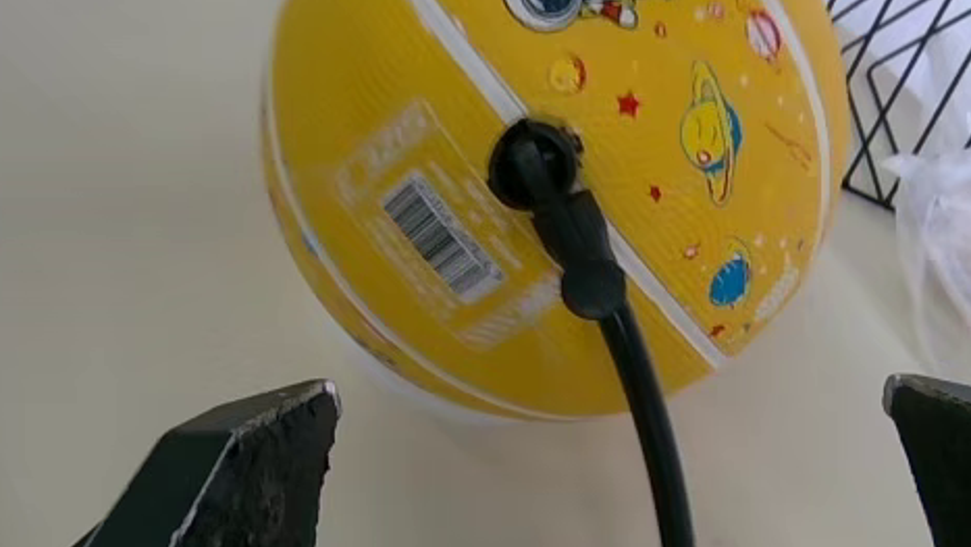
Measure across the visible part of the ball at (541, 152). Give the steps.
Actual span ≈ 15.0 cm
Edges: (269, 76), (823, 232)
Span in the image = √((823 - 269)² + (232 - 76)²) = 576 px
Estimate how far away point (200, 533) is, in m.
0.066
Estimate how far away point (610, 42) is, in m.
0.177
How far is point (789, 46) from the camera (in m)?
0.195
